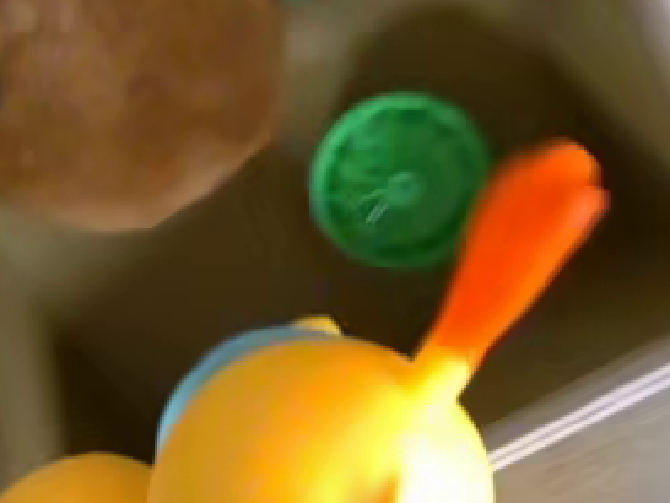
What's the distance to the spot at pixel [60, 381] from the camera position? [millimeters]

246 mm

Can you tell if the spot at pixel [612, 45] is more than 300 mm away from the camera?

no

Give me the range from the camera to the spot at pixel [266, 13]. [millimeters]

185 mm

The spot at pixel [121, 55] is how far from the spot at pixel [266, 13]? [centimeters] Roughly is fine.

3 cm

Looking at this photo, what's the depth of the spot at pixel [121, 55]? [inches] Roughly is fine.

7 in

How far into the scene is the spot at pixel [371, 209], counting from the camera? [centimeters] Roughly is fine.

23 cm

